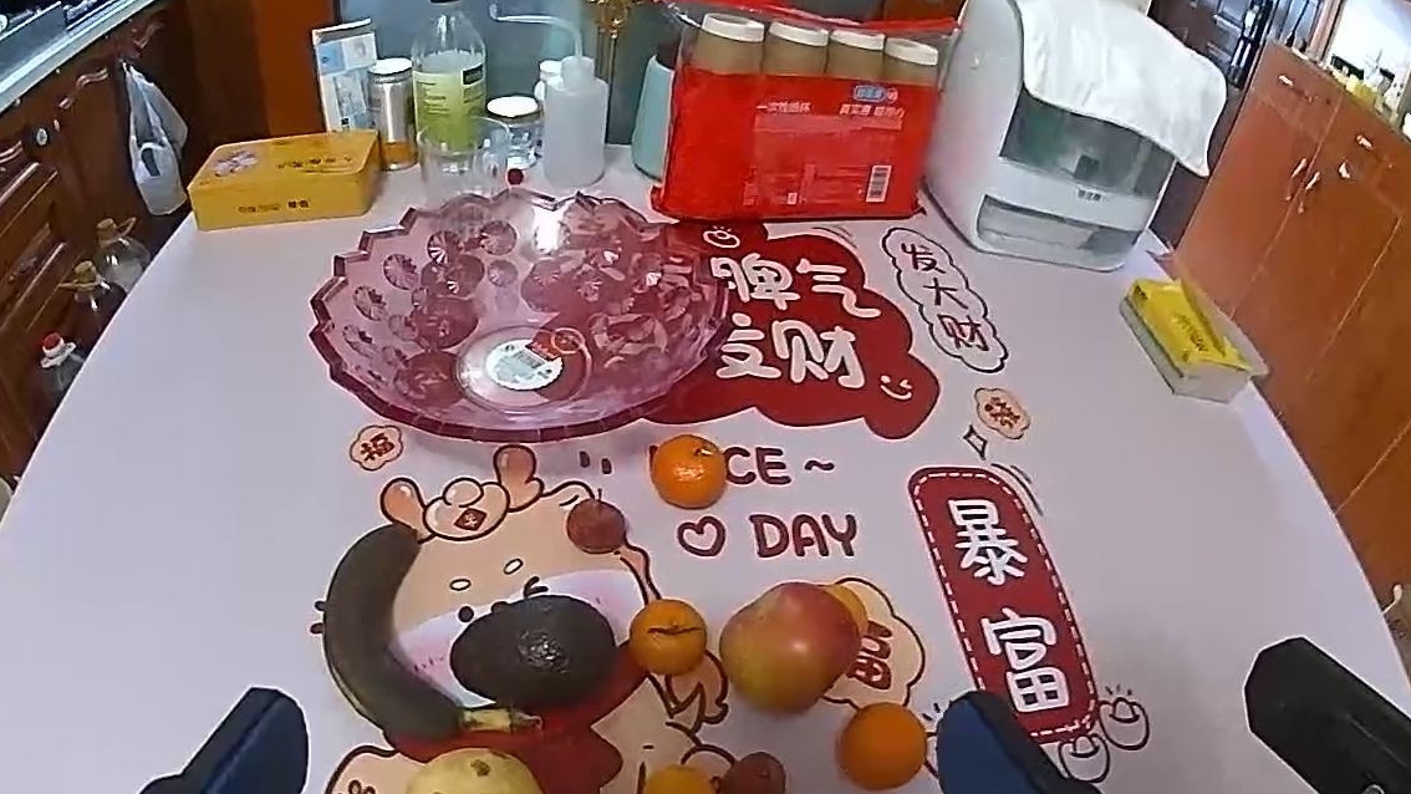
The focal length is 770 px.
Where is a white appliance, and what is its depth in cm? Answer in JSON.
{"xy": [1057, 137], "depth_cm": 61.0}
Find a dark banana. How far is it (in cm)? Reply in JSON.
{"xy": [366, 635], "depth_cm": 36.8}
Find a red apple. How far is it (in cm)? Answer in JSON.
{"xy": [789, 647], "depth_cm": 35.4}
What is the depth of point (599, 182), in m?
0.739
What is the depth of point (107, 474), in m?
0.451
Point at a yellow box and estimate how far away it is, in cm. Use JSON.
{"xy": [1187, 339], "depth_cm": 58.6}
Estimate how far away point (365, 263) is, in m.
0.520
